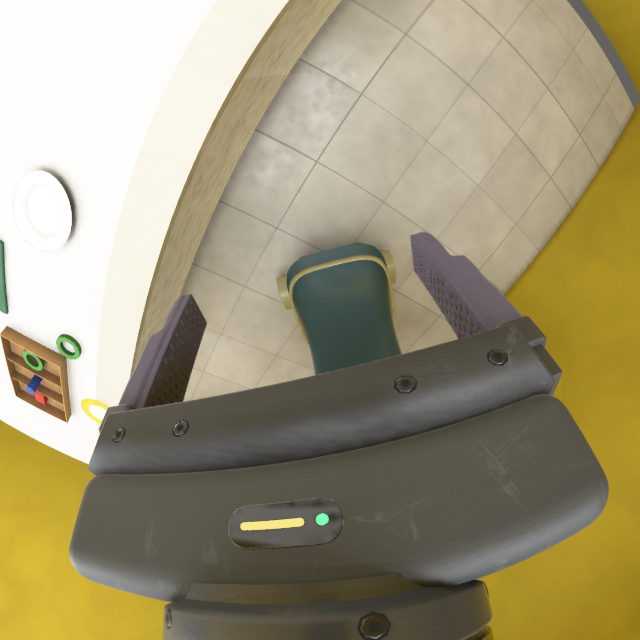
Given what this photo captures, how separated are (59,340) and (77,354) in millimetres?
43

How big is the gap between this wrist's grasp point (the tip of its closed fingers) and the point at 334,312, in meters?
0.824

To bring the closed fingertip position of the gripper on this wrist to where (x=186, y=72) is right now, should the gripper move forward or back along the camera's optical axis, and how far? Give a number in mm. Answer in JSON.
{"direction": "forward", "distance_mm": 88}

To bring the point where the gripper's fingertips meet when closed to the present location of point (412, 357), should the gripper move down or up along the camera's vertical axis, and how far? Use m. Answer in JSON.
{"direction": "down", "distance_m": 0.028}

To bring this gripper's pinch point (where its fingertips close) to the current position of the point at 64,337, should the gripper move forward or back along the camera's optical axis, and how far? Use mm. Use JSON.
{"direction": "forward", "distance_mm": 266}

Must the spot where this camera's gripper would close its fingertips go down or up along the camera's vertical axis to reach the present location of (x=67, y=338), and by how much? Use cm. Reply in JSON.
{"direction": "down", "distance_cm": 5.2}

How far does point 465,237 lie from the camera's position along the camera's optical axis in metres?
1.246

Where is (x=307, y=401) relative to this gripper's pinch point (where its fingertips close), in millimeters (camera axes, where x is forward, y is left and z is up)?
(-89, -7, -36)

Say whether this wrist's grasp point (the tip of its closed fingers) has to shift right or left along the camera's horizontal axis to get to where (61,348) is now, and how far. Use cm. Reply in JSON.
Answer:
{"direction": "left", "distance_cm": 45.9}

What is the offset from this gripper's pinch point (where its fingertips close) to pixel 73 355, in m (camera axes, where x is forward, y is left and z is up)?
(0.291, 0.437, -0.084)

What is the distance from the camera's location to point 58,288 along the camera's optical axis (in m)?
0.372

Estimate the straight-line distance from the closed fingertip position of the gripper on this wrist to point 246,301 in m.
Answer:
1.251

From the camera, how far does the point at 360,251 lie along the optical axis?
38.53 inches

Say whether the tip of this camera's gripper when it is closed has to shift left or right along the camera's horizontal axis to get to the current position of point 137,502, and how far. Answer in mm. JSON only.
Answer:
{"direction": "left", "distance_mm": 28}

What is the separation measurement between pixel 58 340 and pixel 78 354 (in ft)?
0.153

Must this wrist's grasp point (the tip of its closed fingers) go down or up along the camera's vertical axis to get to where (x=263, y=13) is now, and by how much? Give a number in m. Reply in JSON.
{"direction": "up", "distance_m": 0.296}

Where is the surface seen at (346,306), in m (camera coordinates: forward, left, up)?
(0.973, -0.083, 0.042)

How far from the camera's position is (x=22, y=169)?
0.835 feet

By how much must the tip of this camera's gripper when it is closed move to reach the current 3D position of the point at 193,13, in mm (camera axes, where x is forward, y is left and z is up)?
(45, 124, 302)

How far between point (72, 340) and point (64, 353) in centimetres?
4.7
